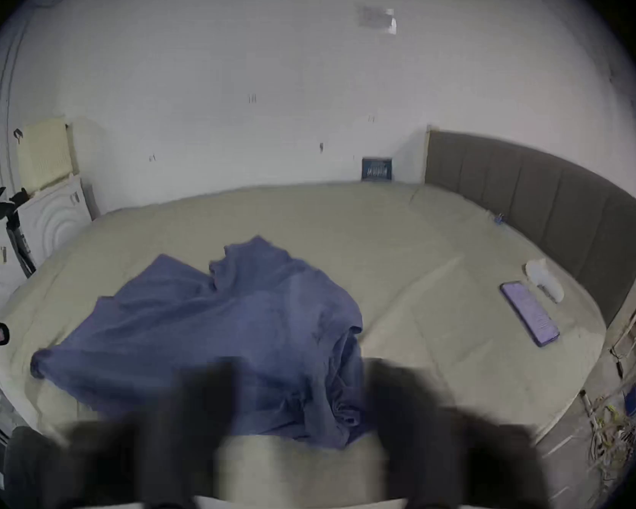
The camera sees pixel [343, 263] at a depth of 431 millimetres.
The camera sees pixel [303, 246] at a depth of 489 millimetres.
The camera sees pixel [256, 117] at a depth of 933 millimetres.
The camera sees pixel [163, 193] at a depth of 1045 millimetres.
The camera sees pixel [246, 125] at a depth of 945 millimetres.
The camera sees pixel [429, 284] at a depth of 369 millimetres.
